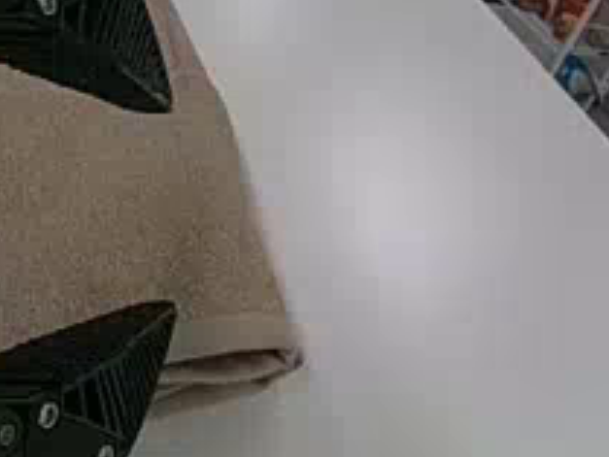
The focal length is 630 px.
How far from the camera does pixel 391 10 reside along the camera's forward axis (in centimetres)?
59.1

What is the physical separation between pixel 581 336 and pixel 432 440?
0.130 m

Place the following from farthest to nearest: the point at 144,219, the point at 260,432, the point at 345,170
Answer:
the point at 345,170 → the point at 144,219 → the point at 260,432

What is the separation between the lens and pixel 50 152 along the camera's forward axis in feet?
1.115

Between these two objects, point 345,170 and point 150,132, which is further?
point 345,170

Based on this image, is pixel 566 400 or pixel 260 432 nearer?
pixel 260 432

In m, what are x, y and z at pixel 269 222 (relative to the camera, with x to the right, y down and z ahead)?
(-0.019, -0.004, 0.366)

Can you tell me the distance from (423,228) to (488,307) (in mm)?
65

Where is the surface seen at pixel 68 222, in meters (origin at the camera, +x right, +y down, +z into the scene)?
(-0.108, -0.003, 0.314)

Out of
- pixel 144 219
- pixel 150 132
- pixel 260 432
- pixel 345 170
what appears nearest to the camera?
pixel 260 432

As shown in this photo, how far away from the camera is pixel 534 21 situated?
5.791 feet

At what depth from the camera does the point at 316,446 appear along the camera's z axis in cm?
28.0

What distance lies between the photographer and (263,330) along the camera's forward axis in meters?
0.291

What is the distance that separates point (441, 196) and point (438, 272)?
2.75 inches

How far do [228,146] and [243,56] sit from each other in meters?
0.121

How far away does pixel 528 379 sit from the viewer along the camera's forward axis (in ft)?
1.087

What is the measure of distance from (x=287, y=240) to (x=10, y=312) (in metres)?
0.138

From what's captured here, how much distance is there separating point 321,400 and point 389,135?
0.722ft

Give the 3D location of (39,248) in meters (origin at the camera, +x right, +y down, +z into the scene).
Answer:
(-0.117, 0.009, 0.303)

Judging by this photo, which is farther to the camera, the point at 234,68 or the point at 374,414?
the point at 234,68

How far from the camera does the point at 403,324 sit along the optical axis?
1.108 feet

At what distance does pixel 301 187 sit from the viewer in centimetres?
39.2

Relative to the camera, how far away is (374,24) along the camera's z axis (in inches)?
22.04
